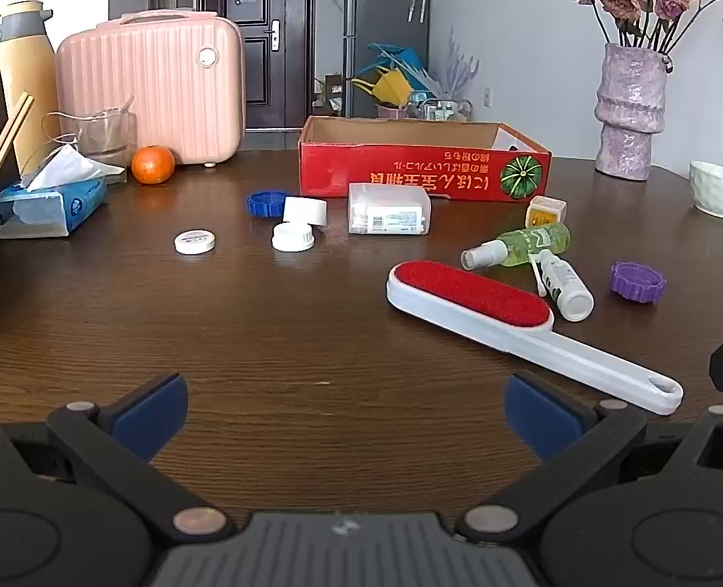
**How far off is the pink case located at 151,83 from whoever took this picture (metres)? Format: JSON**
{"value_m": 0.641}

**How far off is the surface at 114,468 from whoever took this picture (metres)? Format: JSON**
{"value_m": 0.070}

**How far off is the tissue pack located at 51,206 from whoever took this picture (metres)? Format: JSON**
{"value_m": 0.459}

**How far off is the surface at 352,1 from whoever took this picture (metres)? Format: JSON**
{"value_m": 2.800}

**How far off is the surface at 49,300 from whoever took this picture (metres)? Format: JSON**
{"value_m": 0.364}

